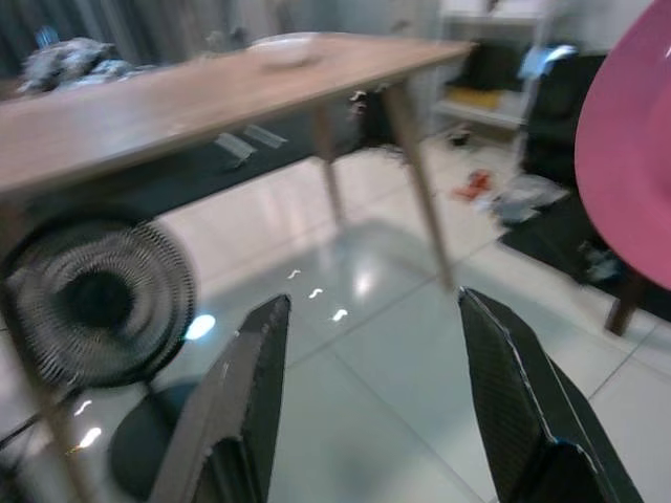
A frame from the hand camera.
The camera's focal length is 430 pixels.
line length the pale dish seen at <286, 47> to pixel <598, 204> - 75.0 centimetres.
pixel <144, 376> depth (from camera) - 70.5 centimetres.
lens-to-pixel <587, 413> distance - 7.1 centimetres.
